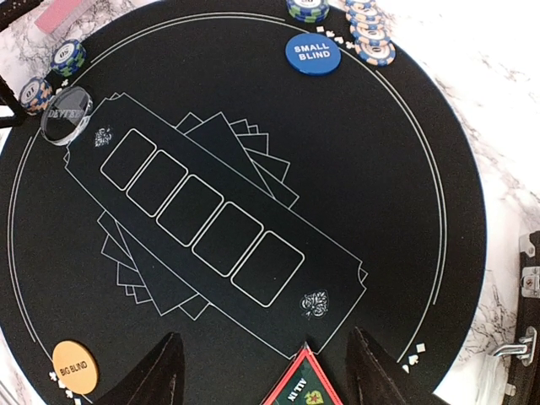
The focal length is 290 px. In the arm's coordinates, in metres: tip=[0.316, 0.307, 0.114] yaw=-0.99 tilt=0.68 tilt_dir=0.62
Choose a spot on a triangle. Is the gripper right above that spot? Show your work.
Triangle: at (304, 389)
Going straight down, the gripper lands at: (269, 308)
Error right in the picture: about 0.024 m
Error up in the picture: about -0.061 m
Picture right, in the arm's axes = (cos(yaw), sin(yaw)) = (cos(-0.99), sin(-0.99)) = (0.549, -0.836)
Picture up, in the arm's axes = (-sin(yaw), cos(yaw)) = (0.836, 0.549)
Move = error right * picture right + error up * picture up = 0.024 * (0.549, -0.836) + (-0.061) * (0.836, 0.549) = (-0.038, -0.054) m
New position = tip + move = (0.316, 0.307) + (-0.038, -0.054) = (0.278, 0.253) m
Distance to move = sqrt((-0.038)^2 + (-0.054)^2) = 0.066 m
Lined up (within 0.02 m)? 0.066 >= 0.02, so no
